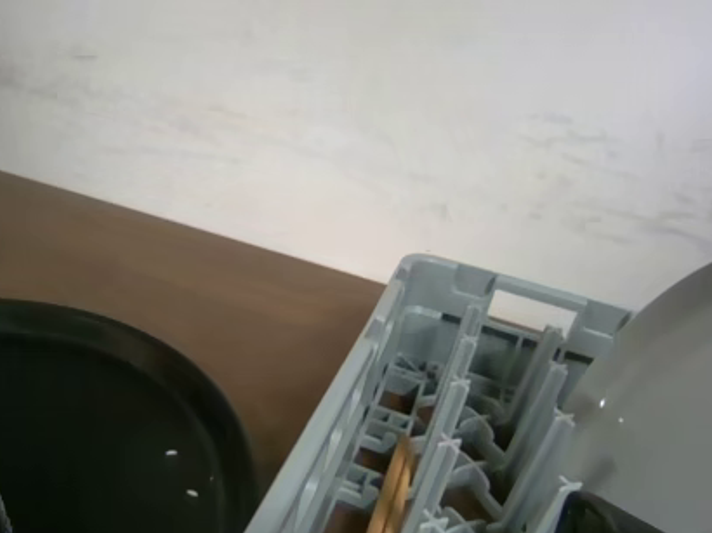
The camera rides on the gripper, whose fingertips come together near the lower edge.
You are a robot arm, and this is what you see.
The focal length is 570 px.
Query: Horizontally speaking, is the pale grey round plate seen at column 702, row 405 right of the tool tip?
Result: Yes.
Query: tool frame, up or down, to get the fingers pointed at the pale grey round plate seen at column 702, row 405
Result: Down.
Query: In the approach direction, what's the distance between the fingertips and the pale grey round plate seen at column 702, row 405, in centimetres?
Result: 16 cm.
